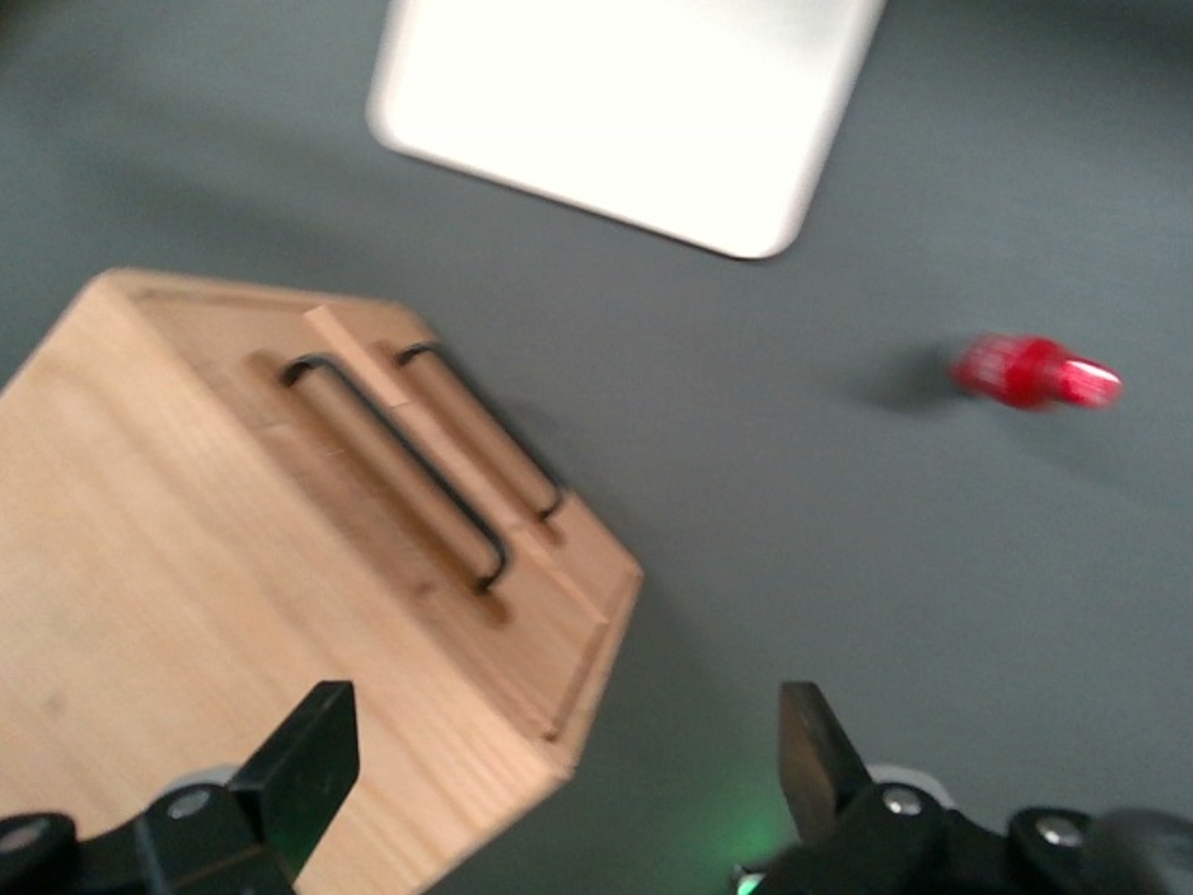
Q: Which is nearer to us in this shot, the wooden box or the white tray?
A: wooden box
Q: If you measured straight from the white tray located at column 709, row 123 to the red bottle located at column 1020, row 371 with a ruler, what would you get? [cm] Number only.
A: 31.6
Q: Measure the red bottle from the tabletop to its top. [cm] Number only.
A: 18.2
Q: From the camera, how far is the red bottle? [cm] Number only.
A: 47.9
